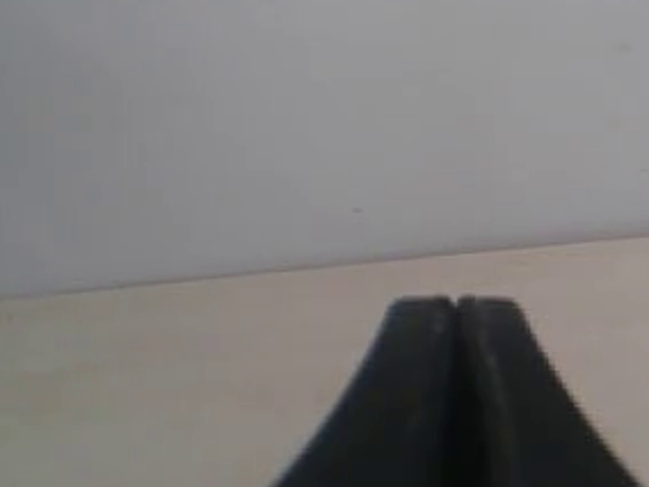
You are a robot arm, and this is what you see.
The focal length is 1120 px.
(1) Report the depth value at pixel (83, 197).
Solution: 71.8 centimeters.
(2) Estimate the distance that separates pixel (419, 398) and pixel (83, 197).
Solution: 64.4 centimeters.
(3) Measure how far pixel (581, 238) and pixel (195, 302) are from each other.
Solution: 24.5 centimeters.
(4) Could you figure out which of pixel (581, 238) and pixel (419, 398) is farther away?
Solution: Pixel (581, 238).
(5) What's the depth of pixel (398, 49) in this frame?
Solution: 66.5 centimeters.
(6) Report the depth value at pixel (286, 1).
Solution: 65.4 centimeters.
(7) What's the depth of pixel (195, 302) in this frame?
Solution: 70.3 centimeters.
